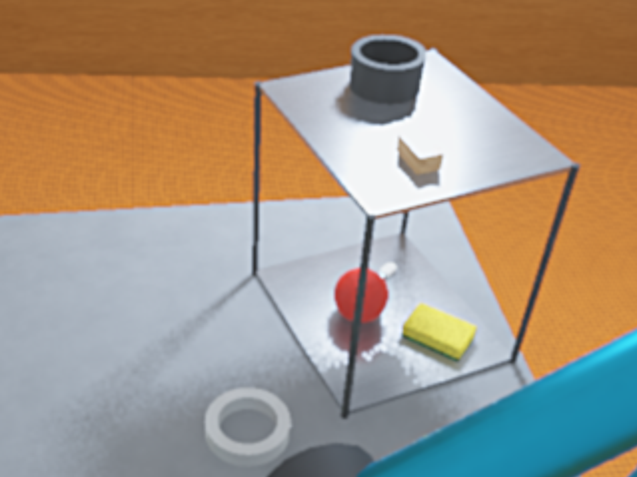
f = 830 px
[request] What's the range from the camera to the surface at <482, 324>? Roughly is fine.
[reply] Approximately 122 cm.
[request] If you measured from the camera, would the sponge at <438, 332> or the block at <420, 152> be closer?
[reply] The block.
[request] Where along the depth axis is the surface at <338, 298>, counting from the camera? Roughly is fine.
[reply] Approximately 117 cm.
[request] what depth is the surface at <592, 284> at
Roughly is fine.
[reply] Approximately 245 cm.
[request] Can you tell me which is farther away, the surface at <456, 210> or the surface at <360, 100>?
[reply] The surface at <456, 210>.
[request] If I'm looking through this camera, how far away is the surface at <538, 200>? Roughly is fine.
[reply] Approximately 277 cm.
